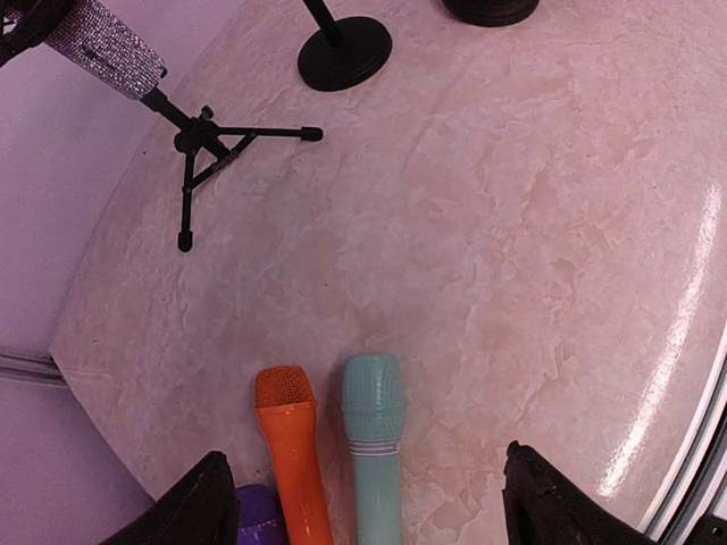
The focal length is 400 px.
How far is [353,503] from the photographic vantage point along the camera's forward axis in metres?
0.28

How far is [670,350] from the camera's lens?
8.98 inches

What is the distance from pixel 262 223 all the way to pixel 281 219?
21mm

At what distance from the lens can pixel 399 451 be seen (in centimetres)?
26.4

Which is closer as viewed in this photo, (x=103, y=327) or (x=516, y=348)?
(x=516, y=348)

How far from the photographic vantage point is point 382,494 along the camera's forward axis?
249 mm

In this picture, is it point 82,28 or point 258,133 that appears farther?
point 258,133

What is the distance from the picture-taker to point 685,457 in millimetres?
202

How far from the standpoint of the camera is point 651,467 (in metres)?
0.21

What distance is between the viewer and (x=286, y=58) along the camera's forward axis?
44.1 centimetres

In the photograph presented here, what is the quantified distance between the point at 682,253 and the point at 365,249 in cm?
26.0

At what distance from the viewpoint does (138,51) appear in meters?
0.20

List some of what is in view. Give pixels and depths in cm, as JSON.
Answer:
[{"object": "orange microphone", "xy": [291, 443], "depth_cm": 27.0}]

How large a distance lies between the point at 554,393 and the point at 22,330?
660 mm

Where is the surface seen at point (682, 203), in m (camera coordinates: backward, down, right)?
(-0.248, -0.055, 0.254)

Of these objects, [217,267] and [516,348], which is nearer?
[516,348]

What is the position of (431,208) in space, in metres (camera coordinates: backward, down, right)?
(-0.323, -0.053, 0.054)

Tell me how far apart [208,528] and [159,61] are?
0.881ft
